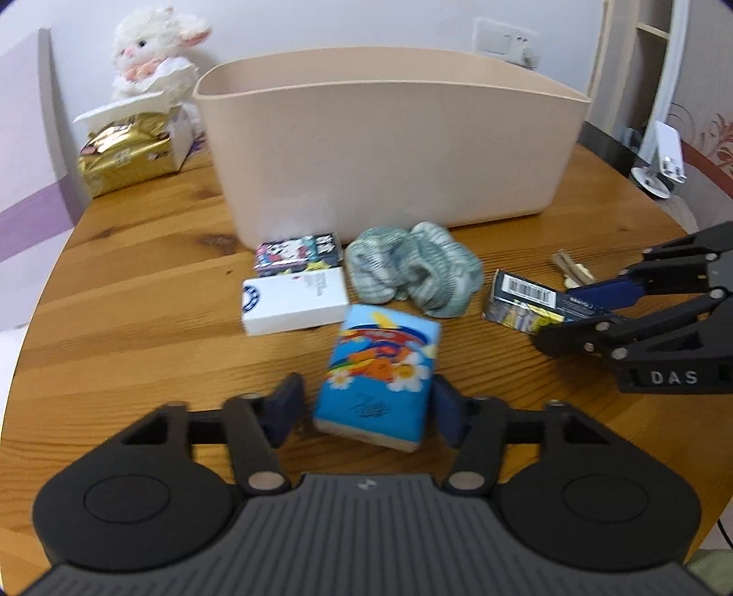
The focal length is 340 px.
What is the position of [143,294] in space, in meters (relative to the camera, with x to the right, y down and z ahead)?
(-0.162, -0.004, 0.210)

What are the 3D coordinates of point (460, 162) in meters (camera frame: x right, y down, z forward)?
(0.059, -0.086, 0.197)

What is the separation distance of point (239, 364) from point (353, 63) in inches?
12.30

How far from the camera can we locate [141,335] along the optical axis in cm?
18.6

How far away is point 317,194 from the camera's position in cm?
19.1

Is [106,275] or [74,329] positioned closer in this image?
[74,329]

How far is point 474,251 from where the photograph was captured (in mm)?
243

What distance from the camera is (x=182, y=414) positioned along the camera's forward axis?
8.3 centimetres

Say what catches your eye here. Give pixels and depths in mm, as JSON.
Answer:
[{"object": "plush lamb", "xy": [151, 51], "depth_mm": 299}, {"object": "round wooden table", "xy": [138, 321], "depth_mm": 194}, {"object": "gold pack", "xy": [128, 156], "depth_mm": 299}]

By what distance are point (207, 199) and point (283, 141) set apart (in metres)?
0.17

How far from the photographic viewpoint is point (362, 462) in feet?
0.47

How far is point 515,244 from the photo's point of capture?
251 millimetres

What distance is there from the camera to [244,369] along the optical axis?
0.570 ft

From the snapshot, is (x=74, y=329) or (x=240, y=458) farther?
(x=74, y=329)

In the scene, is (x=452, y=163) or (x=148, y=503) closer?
(x=148, y=503)

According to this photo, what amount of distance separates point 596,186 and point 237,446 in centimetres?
45.7

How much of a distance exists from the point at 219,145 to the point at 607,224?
0.35 metres

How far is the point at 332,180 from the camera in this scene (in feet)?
0.61
